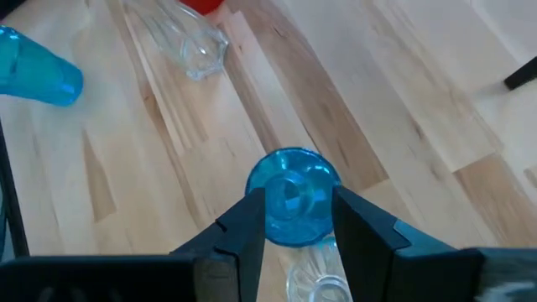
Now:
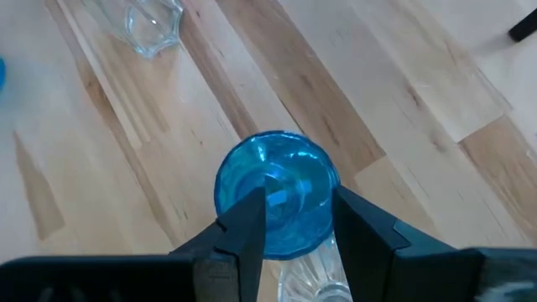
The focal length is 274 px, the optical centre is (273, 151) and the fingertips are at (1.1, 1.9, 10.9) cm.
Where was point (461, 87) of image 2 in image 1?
[458, 125]
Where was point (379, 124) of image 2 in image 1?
[385, 151]
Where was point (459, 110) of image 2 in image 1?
[456, 144]
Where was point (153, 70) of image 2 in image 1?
[199, 90]
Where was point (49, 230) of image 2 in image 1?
[102, 214]
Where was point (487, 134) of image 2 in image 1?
[479, 168]
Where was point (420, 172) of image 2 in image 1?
[418, 195]
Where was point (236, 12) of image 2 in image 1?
[271, 48]
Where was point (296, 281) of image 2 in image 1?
[302, 273]
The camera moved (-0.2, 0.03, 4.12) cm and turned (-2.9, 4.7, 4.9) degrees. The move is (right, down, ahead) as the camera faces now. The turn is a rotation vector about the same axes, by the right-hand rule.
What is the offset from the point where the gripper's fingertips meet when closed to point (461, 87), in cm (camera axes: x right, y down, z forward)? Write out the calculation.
In image 1: (458, 125)
Lens distortion: small
With the camera's turn undone = (458, 125) rotated by (2.9, -4.7, -4.9) degrees = (425, 98)
Shift in x = 425 − 461 = -36 px
Pixels from centre = 425 − 273 = 152 px
Depth = (focal length × move right − pixels from centre × move ahead) / shift = (274 × (-0.2) − 152 × 4.12) / (-36) = (-54.8 − 626.24) / (-36) = -681.04 / (-36) = 18.9 cm
Right of the camera ≈ 13.1 cm
Down from the camera ≈ -4.5 cm
Offset = (right, down, depth) − fingertips = (13.1, -4.5, 18.9) − (1.1, 1.9, 10.9) = (12.0, -6.4, 8.0) cm
Between the fingers? no
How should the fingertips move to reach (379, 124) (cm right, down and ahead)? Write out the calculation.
In image 1: (385, 151)
Lens distortion: small
With the camera's turn undone = (385, 151) rotated by (2.9, -4.7, -4.9) degrees = (359, 129)
Shift in x = 359 − 379 = -20 px
Pixels from centre = 359 − 273 = 86 px
Depth = (focal length × move right − pixels from centre × move ahead) / shift = (274 × (-0.2) − 86 × 4.12) / (-20) = (-54.8 − 354.32) / (-20) = -409.12 / (-20) = 20.5 cm
Right of the camera = (x − centre x) × depth / focal length = (379 − 273) × 20.5 / 274 = 7.9 cm
Down from the camera = (y − centre y) × depth / focal length = (124 − 151) × 20.5 / 274 = -2.0 cm
Offset = (right, down, depth) − fingertips = (7.9, -2.0, 20.5) − (1.1, 1.9, 10.9) = (6.8, -3.9, 9.6) cm
Between the fingers? no
